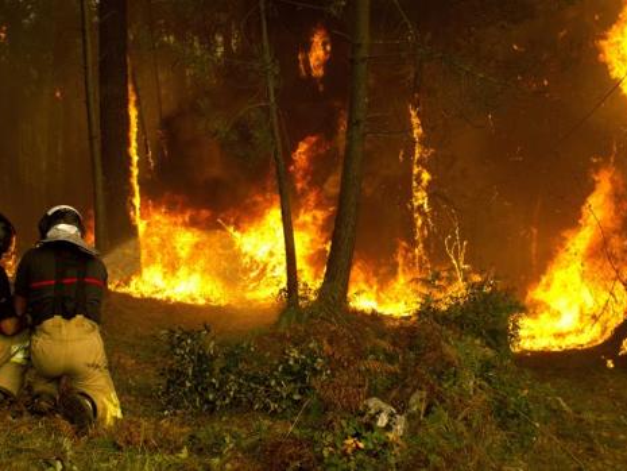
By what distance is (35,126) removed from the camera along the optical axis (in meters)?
41.1

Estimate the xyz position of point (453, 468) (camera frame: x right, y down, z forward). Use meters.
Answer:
(1.26, 2.10, 6.07)

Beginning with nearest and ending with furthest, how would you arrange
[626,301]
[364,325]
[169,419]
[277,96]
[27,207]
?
1. [169,419]
2. [364,325]
3. [626,301]
4. [277,96]
5. [27,207]

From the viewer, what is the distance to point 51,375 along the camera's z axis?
5938 millimetres

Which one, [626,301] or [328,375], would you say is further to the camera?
[626,301]

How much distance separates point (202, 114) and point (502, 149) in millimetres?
9110

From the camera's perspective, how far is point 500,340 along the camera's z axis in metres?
9.98

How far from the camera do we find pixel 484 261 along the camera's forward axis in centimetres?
1845

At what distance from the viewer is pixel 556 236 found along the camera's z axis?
17.9 meters

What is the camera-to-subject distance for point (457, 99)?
17981mm

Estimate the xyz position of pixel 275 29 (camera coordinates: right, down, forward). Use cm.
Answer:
(-113, -618, 2004)

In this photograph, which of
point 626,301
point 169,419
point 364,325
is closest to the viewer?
point 169,419

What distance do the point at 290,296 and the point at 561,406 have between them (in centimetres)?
617

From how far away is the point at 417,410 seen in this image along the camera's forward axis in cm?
680

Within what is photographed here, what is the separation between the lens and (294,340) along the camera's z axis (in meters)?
7.75

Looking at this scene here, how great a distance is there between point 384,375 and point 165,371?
98.2 inches

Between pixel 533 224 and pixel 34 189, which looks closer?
pixel 533 224

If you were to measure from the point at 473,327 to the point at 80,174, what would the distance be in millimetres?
32097

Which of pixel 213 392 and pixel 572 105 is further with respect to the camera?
pixel 572 105

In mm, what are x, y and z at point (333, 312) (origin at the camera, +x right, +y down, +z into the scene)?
(246, 937, 8179)

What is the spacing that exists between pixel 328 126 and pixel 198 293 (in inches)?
238

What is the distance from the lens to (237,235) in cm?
1958

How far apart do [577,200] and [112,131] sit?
12.3m
